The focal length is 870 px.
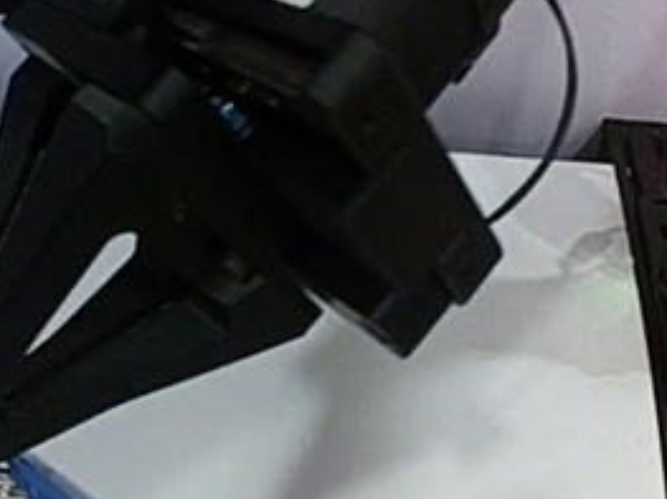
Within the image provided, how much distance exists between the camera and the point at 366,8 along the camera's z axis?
0.15m

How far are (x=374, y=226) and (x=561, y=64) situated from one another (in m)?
0.63

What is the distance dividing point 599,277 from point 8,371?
0.51 meters

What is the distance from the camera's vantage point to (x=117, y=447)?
0.48 m

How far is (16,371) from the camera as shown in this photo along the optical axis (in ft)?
0.50

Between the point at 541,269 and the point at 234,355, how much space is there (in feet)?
1.53

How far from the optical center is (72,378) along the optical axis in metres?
0.16

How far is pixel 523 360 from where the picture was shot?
540mm

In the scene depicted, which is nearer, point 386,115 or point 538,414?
point 386,115

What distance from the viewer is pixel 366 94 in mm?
122

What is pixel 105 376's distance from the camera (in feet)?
0.54

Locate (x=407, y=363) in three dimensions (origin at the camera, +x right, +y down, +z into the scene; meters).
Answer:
(0.046, 0.070, 0.538)

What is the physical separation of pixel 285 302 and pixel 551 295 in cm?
45.0

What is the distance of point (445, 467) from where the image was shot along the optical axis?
18.80 inches

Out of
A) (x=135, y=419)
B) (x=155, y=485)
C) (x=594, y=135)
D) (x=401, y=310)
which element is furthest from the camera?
(x=594, y=135)

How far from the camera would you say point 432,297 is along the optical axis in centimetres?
15.5

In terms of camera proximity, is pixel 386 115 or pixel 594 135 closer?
pixel 386 115

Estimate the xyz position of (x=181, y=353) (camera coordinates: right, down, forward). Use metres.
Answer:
(-0.029, 0.020, 0.167)

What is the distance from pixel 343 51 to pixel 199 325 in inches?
2.62

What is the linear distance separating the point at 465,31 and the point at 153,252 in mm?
73

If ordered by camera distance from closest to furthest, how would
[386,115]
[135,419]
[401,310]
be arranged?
1. [386,115]
2. [401,310]
3. [135,419]

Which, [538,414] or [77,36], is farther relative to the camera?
[538,414]

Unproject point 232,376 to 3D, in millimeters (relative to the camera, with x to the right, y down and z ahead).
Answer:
(-61, 78, 529)
